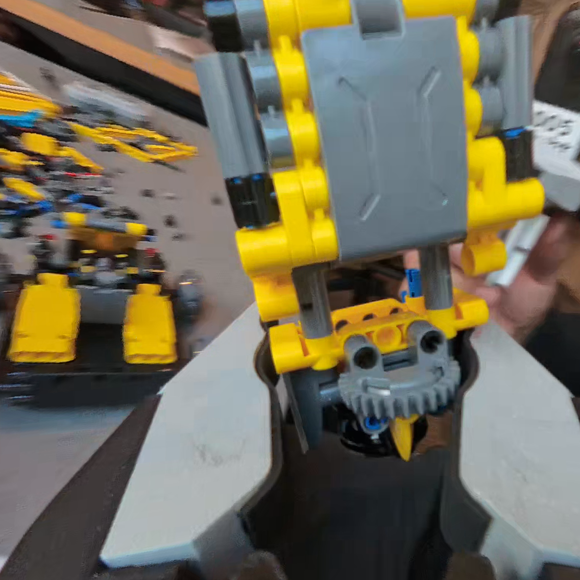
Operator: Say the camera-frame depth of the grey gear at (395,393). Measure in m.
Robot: About 0.084 m from the camera.
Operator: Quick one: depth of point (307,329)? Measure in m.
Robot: Roughly 0.098 m.
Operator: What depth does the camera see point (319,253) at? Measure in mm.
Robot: I'd estimate 76 mm.
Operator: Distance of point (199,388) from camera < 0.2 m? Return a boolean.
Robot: true
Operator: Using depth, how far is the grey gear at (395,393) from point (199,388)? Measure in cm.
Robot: I get 4.4 cm.
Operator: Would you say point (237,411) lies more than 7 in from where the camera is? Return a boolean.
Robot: false
